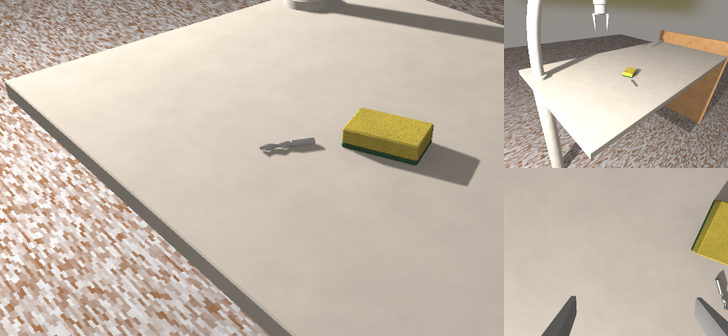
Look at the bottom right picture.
1. Is 0.6 meters more than the distance from the fingertips to the sponge at (722, 232)?
Yes.
2. Looking down the gripper's axis, how far ahead of the tips is the drill bit at (721, 293)? No need to be exact.
0.25 meters.
3. For the next grasp on the drill bit at (721, 293), shift left or shift right?
Right.
